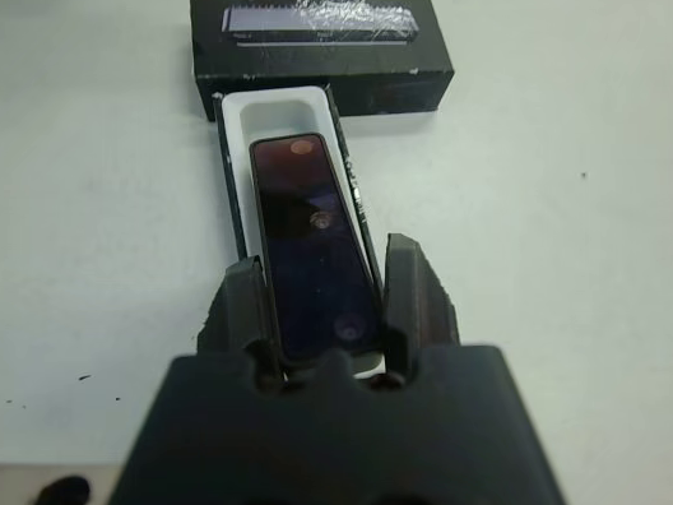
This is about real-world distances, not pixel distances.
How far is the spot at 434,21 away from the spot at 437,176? It comes to 7.8cm.
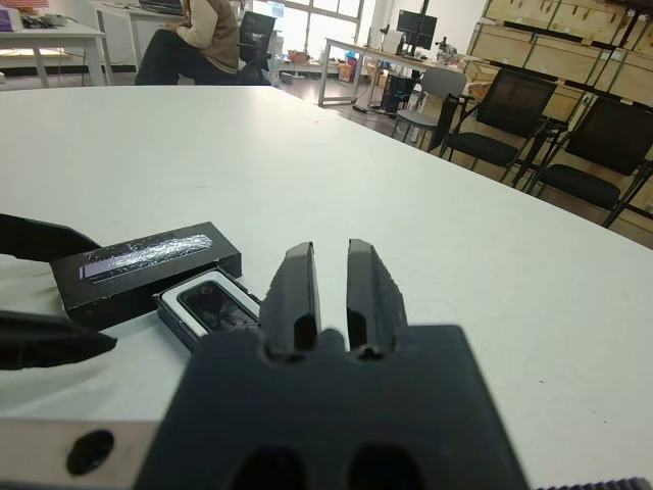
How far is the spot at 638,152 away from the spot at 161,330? It comes to 331.2cm.
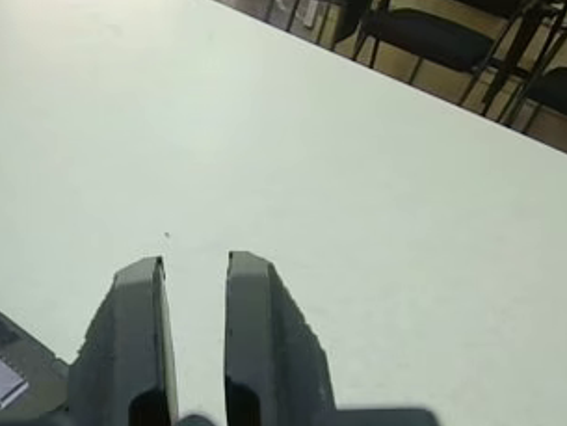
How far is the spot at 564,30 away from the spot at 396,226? It comes to 298.8cm.
